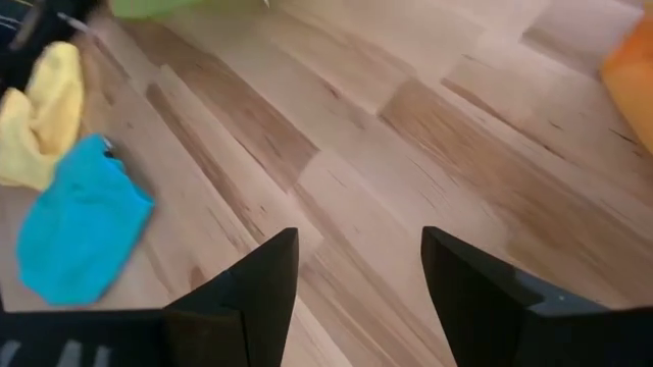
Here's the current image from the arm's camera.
> Determine if the end effector, advanced 30 centimeters along its pointing direction, would still be short of the teal towel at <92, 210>.
no
> For the teal towel, what's the left/right correction for the gripper?
24.7 centimeters left
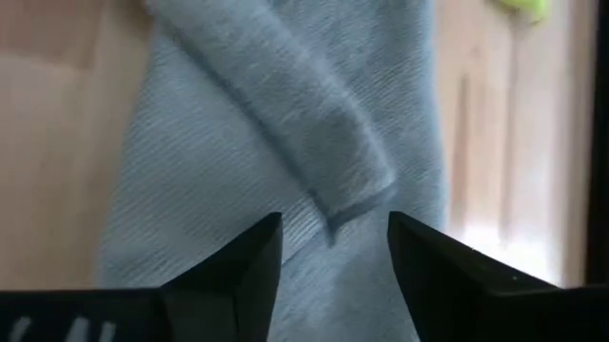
> Determine if the end effector, advanced 8 centimeters along its pointing direction, would still be short of the grey towel at <286, 126>.
no
> For the grey towel at <286, 126>, what's the left/right correction for the gripper?
2.0 centimeters left
